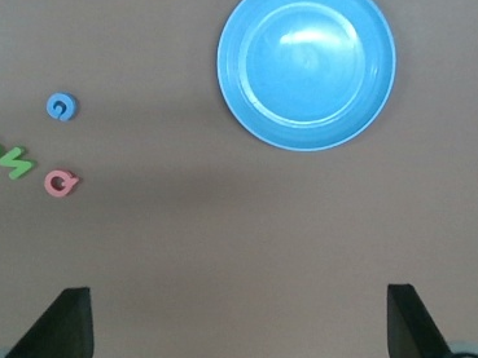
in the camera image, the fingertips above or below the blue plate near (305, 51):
below
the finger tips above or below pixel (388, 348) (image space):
above
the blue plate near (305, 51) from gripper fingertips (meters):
0.431
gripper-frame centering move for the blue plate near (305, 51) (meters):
0.052 to the right / 0.081 up
